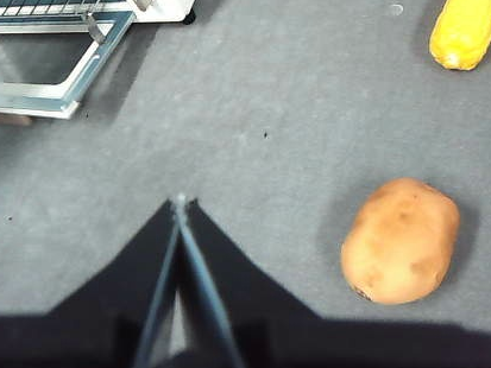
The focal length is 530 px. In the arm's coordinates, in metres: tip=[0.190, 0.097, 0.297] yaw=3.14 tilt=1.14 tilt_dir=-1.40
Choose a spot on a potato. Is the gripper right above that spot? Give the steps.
Potato: pixel (401, 239)
Where the gripper would land: below the picture
Error right in the picture ≈ 0.066 m
Error up in the picture ≈ 0.098 m
Picture right, in the arm's axes = (cos(yaw), sin(yaw)) = (cos(3.14), sin(3.14)) = (-1.000, 0.002)
Picture up, in the arm's axes = (-sin(yaw), cos(yaw)) = (-0.002, -1.000)
Move = error right × picture right + error up × picture up = 0.066 × (-1.000, 0.002) + 0.098 × (-0.002, -1.000) = (-0.066, -0.098) m
Goal = tip + move = (0.190, 0.097) + (-0.066, -0.098) = (0.124, -0.001) m
Length of the move = √((-0.066)² + (-0.098)²) = 0.118 m
Lined up (within 0.02 m)? 0.118 ≥ 0.02, so no
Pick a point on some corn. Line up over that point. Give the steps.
Corn: pixel (469, 8)
Where the gripper would land: below the picture
Error right in the picture ≈ 0.169 m
Error up in the picture ≈ 0.292 m
Picture right, in the arm's axes = (cos(yaw), sin(yaw)) = (cos(3.14), sin(3.14)) = (-1.000, 0.002)
Picture up, in the arm's axes = (-sin(yaw), cos(yaw)) = (-0.002, -1.000)
Move = error right × picture right + error up × picture up = 0.169 × (-1.000, 0.002) + 0.292 × (-0.002, -1.000) = (-0.170, -0.292) m
Goal = tip + move = (0.190, 0.097) + (-0.170, -0.292) = (0.020, -0.195) m
Length of the move = √((-0.170)² + (-0.292)²) = 0.338 m
Lined up to begin with (within 0.02 m)? 0.338 ≥ 0.02, so no
